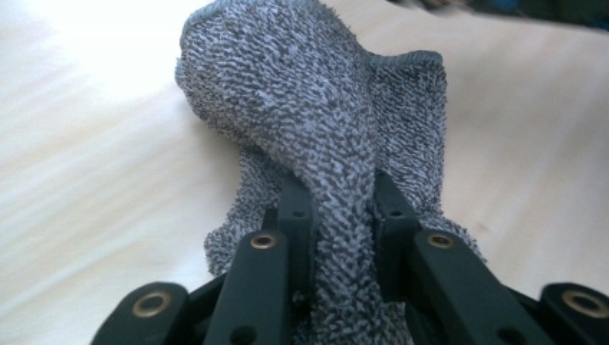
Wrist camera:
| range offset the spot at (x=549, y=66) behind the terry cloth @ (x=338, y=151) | 6 inches. |
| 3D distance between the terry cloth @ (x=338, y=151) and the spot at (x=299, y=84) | 1 inch. |
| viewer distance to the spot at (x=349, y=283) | 3 inches. |
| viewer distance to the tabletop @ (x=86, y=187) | 6 inches. |
